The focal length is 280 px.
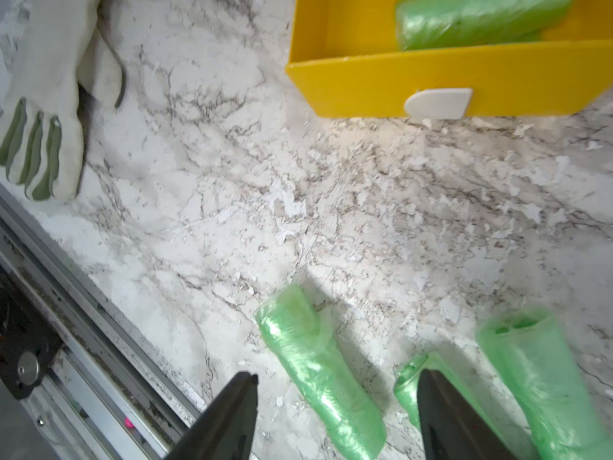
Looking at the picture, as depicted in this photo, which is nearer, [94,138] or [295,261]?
[295,261]

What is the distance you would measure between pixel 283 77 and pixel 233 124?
2.39 inches

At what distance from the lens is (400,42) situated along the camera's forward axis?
19.1cm

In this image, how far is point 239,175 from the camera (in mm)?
260

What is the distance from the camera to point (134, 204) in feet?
0.989

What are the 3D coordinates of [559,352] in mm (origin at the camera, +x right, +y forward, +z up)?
(141, 144, -64)

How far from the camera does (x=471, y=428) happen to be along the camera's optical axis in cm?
5.8

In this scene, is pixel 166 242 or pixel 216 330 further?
pixel 166 242

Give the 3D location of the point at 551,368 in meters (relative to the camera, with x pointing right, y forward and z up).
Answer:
(0.136, 0.143, -0.071)

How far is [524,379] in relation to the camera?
14.8 cm

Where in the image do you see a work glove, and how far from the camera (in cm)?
(45,132), 33.5 cm

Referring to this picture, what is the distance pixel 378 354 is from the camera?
0.675 feet

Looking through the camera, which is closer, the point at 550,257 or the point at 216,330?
the point at 550,257

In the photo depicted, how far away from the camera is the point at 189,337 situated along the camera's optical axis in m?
0.265

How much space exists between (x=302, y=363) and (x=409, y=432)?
0.093m

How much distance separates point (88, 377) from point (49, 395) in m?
0.051

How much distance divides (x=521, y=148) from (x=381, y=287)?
0.135 m

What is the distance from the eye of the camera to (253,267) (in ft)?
0.814
